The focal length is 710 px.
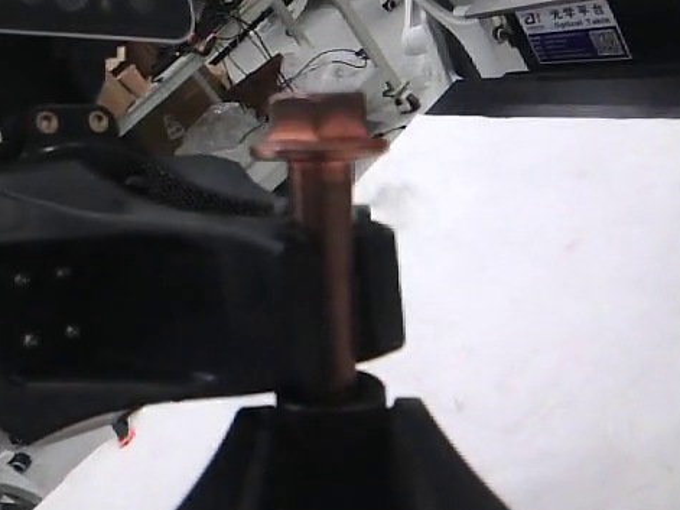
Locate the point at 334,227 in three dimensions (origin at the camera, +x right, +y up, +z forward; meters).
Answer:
(-0.001, 0.004, 0.104)

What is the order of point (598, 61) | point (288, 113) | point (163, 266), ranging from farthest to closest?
1. point (598, 61)
2. point (163, 266)
3. point (288, 113)

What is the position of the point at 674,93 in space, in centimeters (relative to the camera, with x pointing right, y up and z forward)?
(27.7, 13.4, 59.3)

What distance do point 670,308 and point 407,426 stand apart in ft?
1.244

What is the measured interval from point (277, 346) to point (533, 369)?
1.250 feet

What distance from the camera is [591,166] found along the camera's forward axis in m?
0.577

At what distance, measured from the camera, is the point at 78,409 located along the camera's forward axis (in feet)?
0.443

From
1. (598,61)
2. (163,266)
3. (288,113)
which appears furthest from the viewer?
(598,61)

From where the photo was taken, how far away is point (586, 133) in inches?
24.11

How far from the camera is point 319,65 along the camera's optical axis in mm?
2605

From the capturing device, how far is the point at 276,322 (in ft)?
0.356

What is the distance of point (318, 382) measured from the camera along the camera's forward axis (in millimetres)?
107

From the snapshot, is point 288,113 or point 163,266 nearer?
point 288,113

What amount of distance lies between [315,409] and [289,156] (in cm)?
3.7

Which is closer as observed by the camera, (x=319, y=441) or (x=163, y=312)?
(x=319, y=441)

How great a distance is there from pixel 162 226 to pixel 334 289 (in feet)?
0.121

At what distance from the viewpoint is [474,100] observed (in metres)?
0.791

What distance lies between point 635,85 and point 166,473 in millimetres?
531

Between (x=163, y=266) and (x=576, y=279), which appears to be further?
(x=576, y=279)

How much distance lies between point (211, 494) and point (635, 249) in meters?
0.453

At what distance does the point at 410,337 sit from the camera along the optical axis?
0.550 m

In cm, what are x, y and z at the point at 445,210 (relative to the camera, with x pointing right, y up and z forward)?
(9.7, 4.1, 65.2)

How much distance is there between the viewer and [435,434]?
0.105 meters
